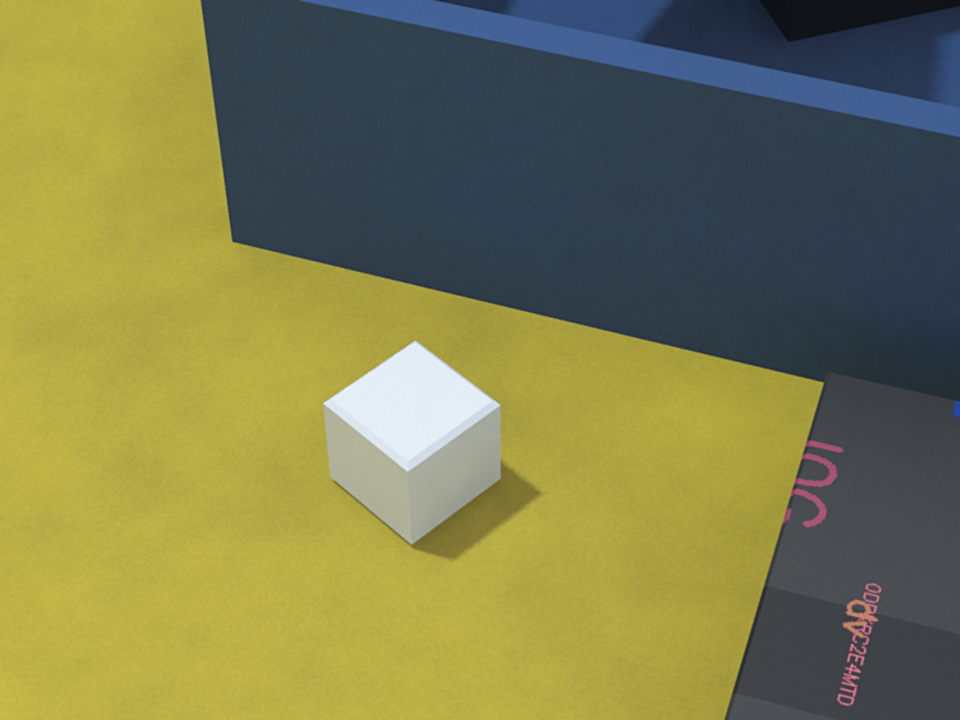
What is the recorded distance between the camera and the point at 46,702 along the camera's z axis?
0.40 metres

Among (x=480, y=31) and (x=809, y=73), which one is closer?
(x=480, y=31)

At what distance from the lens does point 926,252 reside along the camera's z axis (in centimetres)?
41.9

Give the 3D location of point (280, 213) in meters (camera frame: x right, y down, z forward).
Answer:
(-0.046, -0.034, 0.475)

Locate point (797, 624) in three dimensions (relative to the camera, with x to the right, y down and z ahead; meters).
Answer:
(0.057, 0.048, 0.374)

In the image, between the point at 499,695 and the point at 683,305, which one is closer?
the point at 499,695

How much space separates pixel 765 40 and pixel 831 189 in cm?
12.7

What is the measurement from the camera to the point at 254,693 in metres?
0.40

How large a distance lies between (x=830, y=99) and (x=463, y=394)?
9.3cm

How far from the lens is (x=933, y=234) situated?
415mm

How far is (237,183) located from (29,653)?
0.12 m

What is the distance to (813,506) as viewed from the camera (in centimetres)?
39.3

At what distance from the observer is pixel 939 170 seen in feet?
1.32

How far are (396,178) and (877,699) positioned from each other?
0.16m

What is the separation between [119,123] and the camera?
518 mm

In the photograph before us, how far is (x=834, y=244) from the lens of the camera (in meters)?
0.43

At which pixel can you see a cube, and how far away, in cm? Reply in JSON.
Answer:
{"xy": [413, 441], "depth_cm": 41.0}

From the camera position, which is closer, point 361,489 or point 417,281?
point 361,489
